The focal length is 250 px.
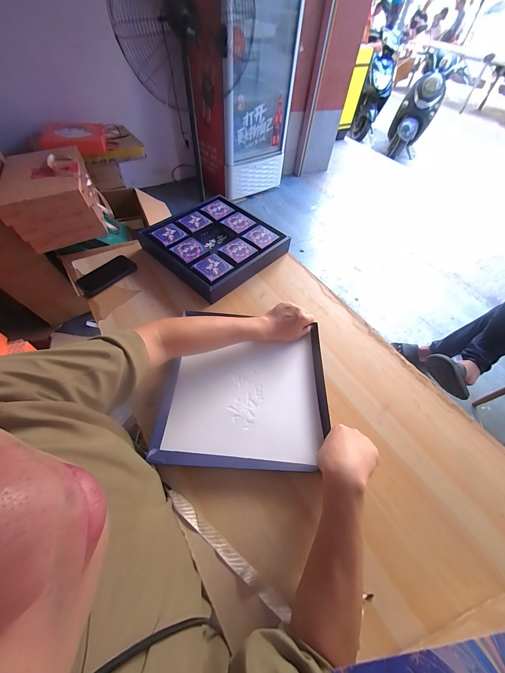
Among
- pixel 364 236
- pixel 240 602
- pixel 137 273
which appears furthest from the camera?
pixel 364 236

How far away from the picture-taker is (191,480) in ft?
1.527

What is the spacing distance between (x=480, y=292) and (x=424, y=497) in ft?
7.764

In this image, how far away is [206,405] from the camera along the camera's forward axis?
0.547 metres

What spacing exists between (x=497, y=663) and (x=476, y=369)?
3.516ft

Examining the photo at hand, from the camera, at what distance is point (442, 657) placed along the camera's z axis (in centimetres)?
27.6

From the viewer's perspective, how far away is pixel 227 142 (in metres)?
2.068

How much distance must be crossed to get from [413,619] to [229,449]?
14.34 inches

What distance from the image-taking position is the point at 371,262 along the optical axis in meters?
2.125

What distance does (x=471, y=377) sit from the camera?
106.8 centimetres

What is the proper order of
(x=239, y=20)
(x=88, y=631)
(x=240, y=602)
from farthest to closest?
(x=239, y=20) > (x=240, y=602) > (x=88, y=631)

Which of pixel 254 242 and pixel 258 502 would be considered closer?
pixel 258 502

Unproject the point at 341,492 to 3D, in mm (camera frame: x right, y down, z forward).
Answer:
(120, 210, 341)

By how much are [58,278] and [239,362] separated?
50.04 inches

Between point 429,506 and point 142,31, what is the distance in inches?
83.73

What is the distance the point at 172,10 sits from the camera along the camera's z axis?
117.6 cm

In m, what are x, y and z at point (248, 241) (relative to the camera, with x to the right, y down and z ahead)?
(-0.012, -0.295, 0.791)

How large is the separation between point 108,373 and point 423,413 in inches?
24.67

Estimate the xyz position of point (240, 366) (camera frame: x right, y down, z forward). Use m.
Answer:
(-0.029, 0.072, 0.598)

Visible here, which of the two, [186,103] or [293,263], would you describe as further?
[186,103]

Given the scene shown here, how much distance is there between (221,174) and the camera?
8.007 ft

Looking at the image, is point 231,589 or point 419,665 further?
point 231,589

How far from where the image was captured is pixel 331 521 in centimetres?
34.1
